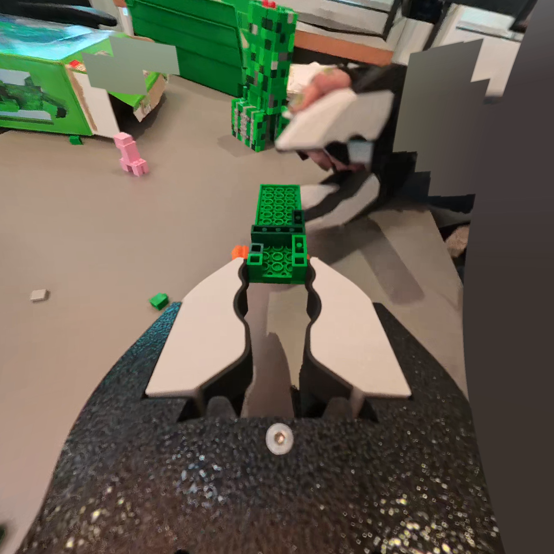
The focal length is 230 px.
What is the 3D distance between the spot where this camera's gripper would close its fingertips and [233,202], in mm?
159

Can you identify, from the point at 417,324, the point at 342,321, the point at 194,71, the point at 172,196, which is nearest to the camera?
the point at 342,321

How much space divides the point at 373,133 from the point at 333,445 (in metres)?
0.188

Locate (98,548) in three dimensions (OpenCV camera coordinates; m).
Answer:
(-0.028, 0.043, 0.037)

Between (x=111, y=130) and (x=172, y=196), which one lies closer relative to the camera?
(x=172, y=196)

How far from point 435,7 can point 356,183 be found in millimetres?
2879

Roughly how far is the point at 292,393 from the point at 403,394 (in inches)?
4.15

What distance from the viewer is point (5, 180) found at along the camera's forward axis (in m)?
0.241

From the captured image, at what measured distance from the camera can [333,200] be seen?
18.1cm

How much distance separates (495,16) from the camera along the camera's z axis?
105.12 inches

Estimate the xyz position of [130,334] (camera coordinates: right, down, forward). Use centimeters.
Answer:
(-10.3, 4.0, 16.3)

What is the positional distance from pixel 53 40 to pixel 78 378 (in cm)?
43.2

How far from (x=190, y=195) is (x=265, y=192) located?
0.133 metres

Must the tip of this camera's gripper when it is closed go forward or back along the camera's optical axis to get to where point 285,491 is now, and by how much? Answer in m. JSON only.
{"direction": "back", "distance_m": 0.102}

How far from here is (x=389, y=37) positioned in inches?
108.86

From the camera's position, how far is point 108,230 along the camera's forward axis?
219 millimetres

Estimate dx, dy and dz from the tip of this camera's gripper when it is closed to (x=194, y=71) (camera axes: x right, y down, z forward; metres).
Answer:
(-0.176, -0.429, 0.353)

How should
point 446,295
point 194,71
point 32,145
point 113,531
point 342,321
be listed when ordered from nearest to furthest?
point 113,531, point 342,321, point 446,295, point 32,145, point 194,71

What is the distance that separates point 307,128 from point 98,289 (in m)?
0.189

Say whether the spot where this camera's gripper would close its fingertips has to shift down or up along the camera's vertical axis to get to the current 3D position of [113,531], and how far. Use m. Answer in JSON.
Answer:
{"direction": "down", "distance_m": 0.051}

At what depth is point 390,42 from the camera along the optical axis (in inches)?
109.69

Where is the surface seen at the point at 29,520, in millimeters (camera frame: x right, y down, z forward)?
(-113, 111, 106)

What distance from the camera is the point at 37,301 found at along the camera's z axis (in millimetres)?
168

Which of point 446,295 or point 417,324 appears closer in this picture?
point 417,324

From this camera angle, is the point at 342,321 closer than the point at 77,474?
No

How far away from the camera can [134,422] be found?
0.056 meters

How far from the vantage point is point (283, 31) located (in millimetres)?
268
